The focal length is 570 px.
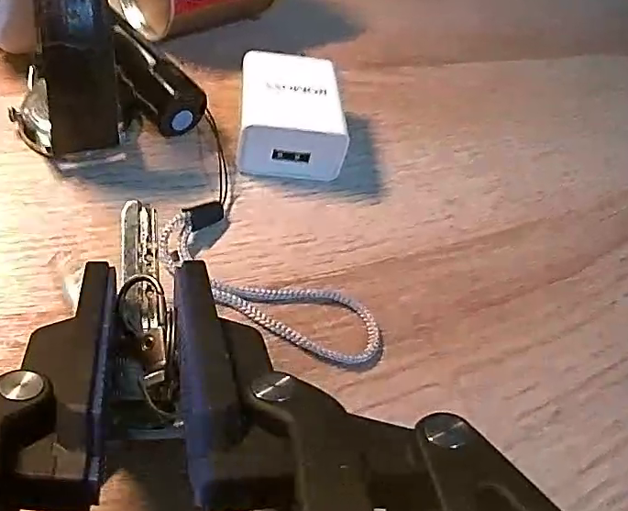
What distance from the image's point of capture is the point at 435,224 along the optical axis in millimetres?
189

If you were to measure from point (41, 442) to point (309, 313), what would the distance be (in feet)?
0.31

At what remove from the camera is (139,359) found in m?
0.11

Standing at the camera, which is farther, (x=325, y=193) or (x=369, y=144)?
(x=369, y=144)

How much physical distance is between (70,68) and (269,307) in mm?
88

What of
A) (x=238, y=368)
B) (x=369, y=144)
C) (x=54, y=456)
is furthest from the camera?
(x=369, y=144)

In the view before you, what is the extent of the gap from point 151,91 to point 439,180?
10.7 centimetres

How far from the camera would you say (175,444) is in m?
0.13

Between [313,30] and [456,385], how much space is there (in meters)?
0.17

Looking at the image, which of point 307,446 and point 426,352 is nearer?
point 307,446

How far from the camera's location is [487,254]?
0.610 feet

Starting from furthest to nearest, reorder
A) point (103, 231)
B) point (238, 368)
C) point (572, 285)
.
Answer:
point (572, 285) > point (103, 231) > point (238, 368)

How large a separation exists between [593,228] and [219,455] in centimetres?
18.3

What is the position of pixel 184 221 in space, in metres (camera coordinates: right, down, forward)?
(-0.037, -0.010, 0.158)

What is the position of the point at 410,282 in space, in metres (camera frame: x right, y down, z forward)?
(0.030, 0.009, 0.173)

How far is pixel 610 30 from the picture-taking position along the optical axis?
0.33 metres

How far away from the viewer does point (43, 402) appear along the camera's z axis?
0.07 m

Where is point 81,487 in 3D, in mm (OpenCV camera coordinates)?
(-28, 32, 66)

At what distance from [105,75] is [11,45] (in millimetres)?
70

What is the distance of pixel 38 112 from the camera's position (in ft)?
0.55

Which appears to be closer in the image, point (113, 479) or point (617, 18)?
point (113, 479)

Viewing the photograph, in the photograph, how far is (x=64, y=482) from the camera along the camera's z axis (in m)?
0.07

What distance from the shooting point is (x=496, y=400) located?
153mm
